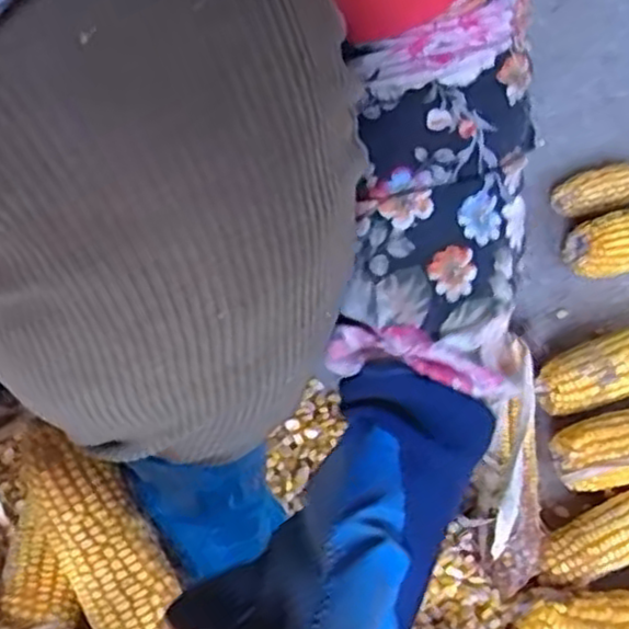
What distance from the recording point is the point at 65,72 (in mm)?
172

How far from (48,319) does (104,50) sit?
0.081 metres

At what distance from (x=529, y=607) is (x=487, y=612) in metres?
0.032

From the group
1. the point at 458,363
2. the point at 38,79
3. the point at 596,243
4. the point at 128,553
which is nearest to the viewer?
the point at 38,79

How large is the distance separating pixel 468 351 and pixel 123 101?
0.193 meters

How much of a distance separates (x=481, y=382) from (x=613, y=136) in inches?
25.88

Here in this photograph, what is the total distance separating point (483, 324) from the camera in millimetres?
335

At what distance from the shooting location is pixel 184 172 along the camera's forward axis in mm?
184

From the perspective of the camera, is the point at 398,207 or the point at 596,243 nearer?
the point at 398,207

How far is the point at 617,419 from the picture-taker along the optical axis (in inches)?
23.35

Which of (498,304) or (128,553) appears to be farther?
(128,553)

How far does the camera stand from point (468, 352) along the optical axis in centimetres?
32.3

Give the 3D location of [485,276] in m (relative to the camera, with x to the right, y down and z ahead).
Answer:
(0.074, -0.016, 0.337)

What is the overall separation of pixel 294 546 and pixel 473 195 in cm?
17.8

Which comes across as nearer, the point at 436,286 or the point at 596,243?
the point at 436,286

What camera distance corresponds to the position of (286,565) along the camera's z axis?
1.177 feet

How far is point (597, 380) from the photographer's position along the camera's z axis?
620mm

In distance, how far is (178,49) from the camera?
0.174 metres

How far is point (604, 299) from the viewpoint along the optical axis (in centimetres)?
74.4

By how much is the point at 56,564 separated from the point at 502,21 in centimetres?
38.7

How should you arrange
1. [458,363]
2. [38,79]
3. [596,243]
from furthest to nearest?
[596,243] > [458,363] > [38,79]

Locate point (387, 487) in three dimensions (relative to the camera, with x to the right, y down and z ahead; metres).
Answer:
(0.029, 0.068, 0.307)

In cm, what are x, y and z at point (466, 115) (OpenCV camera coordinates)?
(6.4, -8.3, 32.9)
